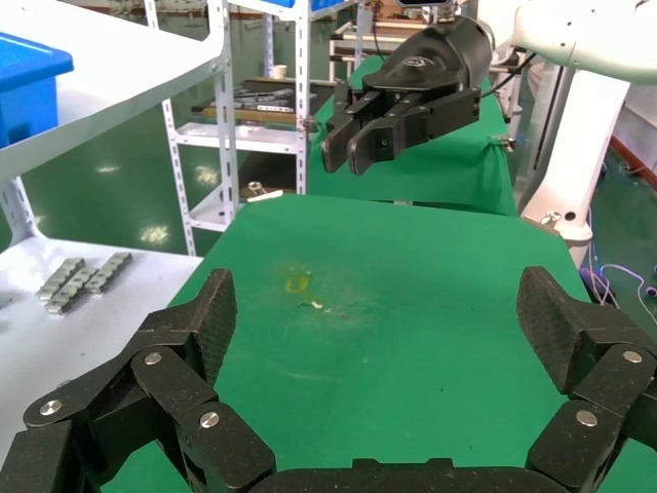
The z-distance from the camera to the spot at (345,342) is 23in.
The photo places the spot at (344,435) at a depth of 18in.
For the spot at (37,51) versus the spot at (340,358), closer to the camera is the spot at (37,51).
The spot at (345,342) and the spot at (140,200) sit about 98in from each other.
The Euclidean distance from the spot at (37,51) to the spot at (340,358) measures 17in.
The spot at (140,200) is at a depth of 108in.
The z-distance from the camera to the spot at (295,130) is 66in.
